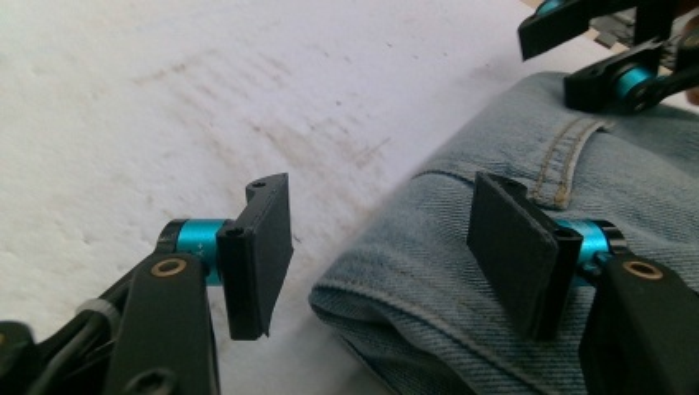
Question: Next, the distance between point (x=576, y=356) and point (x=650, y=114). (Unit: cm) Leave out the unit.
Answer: 17.5

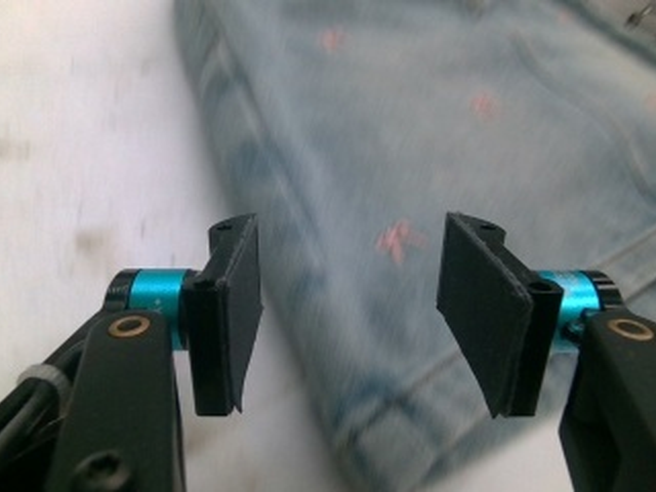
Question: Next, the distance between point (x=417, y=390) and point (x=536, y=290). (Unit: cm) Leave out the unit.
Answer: 5.2

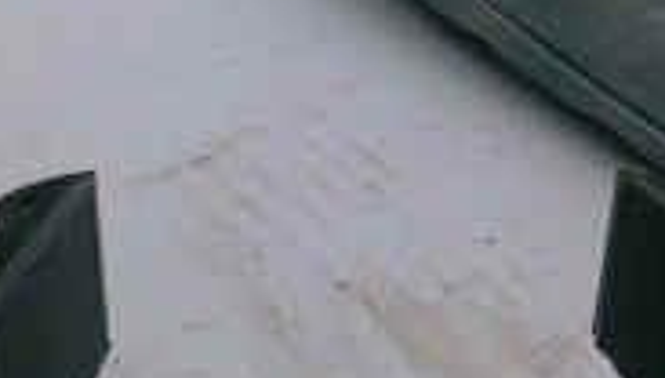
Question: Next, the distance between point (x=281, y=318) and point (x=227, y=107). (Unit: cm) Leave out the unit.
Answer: 8.3

